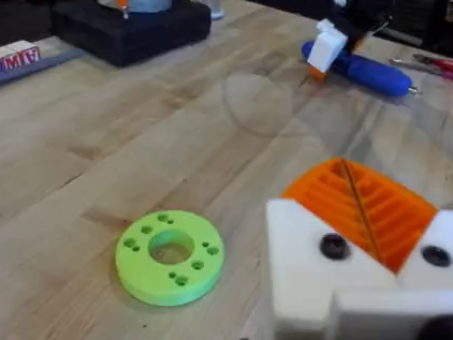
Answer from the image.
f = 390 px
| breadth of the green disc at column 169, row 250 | 8.6 centimeters. |
